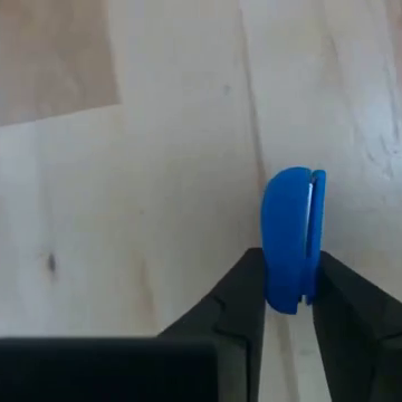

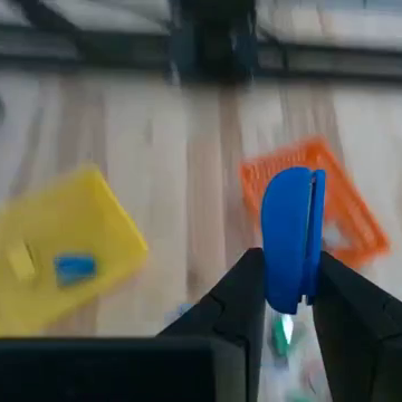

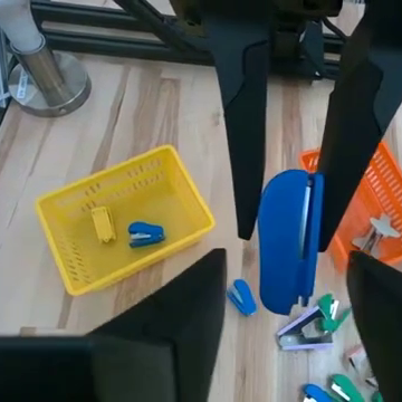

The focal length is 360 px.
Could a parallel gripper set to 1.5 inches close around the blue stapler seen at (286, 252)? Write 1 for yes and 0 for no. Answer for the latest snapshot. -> 1
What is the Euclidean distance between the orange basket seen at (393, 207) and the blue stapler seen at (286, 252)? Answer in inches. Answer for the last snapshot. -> 15.1 inches.
